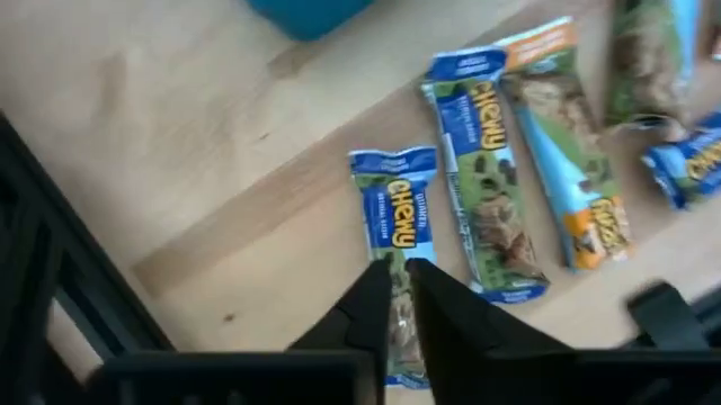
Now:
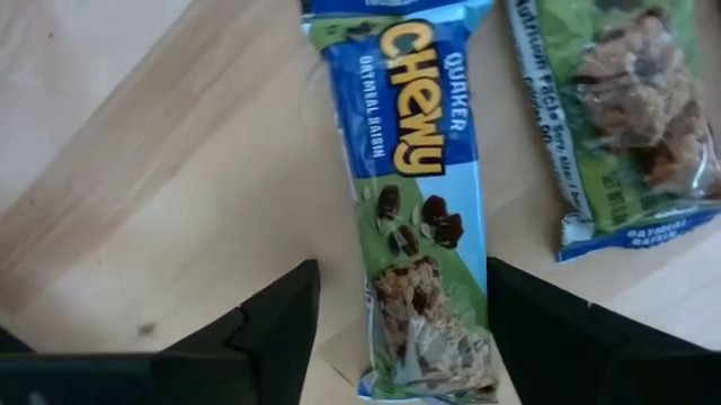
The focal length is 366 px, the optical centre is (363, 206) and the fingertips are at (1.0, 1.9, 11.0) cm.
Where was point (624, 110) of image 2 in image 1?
[494, 232]
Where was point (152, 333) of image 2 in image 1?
[233, 321]
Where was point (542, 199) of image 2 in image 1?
[462, 269]
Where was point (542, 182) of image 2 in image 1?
[462, 260]
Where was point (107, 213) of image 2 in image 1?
[222, 249]
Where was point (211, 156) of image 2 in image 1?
[293, 223]
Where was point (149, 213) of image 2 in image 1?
[251, 250]
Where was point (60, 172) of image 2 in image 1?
[209, 222]
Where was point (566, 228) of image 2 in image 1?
[472, 286]
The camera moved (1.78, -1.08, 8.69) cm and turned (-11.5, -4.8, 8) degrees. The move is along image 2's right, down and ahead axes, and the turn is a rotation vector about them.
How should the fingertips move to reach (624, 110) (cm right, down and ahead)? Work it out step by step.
In image 1: (494, 232)
Lens distortion: small
With the camera's turn undone = (494, 232) rotated by (11.5, 4.8, -8) degrees = (529, 136)
Shift in x = 529 - 624 = -95 px
Pixels from centre = 529 - 363 = 166 px
Depth = (focal length * move right - pixels from centre * move ahead) / shift = (366 * 1.78 - 166 * 8.69) / (-95) = (651.48 - 1442.54) / (-95) = -791.06 / (-95) = 8.3 cm
Right of the camera = (x - centre x) * depth / focal length = (624 - 363) * 8.3 / 366 = 5.9 cm
Down from the camera = (y - centre y) * depth / focal length = (110 - 206) * 8.3 / 366 = -2.2 cm
Offset = (right, down, depth) - fingertips = (5.9, -2.2, 8.3) - (1.0, 1.9, 11.0) = (4.9, -4.1, -2.7) cm
If I closed now, would that point be between the fingertips? no
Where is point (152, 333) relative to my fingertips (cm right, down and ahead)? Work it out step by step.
In image 1: (233, 321)
Lens distortion: small
With the camera's turn undone = (233, 321) rotated by (11.5, 4.8, -8) degrees = (283, 256)
Shift in x = 283 - 152 = 131 px
Pixels from centre = 283 - 363 = -80 px
Depth = (focal length * move right - pixels from centre * move ahead) / shift = (366 * 1.78 - (-80) * 8.69) / 131 = (651.48 - (-695.2)) / 131 = 1346.68 / 131 = 10.3 cm
Right of the camera = (x - centre x) * depth / focal length = (152 - 363) * 10.3 / 366 = -5.9 cm
Down from the camera = (y - centre y) * depth / focal length = (333 - 206) * 10.3 / 366 = 3.6 cm
Offset = (right, down, depth) - fingertips = (-5.9, 3.6, 10.3) - (1.0, 1.9, 11.0) = (-6.9, 1.7, -0.7) cm
If I closed now, would that point be between the fingertips? no
